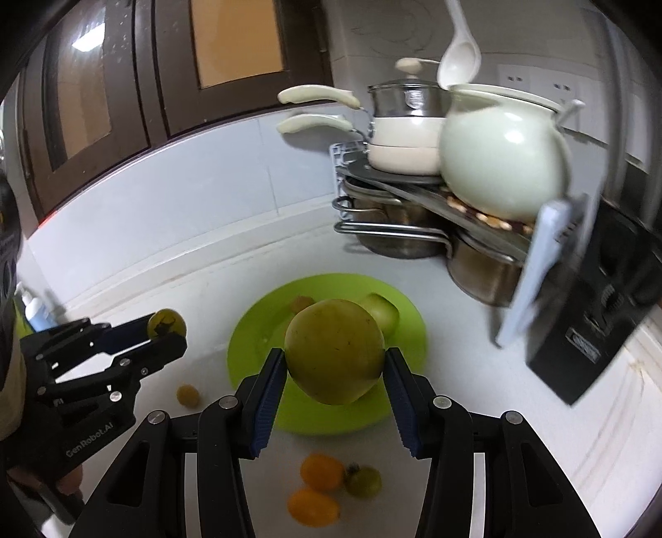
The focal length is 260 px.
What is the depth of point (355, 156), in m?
0.438
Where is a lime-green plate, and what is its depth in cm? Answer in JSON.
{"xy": [260, 329], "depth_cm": 29.8}
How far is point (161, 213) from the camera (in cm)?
38.0
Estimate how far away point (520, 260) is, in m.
0.178
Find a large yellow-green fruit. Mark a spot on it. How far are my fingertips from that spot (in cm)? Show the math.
Where the fingertips would meet: pixel (336, 355), depth ≈ 12.9 cm
Large yellow-green fruit: pixel (334, 342), depth ≈ 10.4 cm
Ahead = object depth - fingertip depth = 10.4 - 12.9 = -2.5 cm
Right of the fingertips ≈ -0.1 cm
Down from the fingertips ≈ -1.2 cm
Straight-line distance = sqrt(ahead^2 + right^2 + down^2) = sqrt((-2.5)^2 + (-0.1)^2 + (-1.2)^2) = 2.8 cm
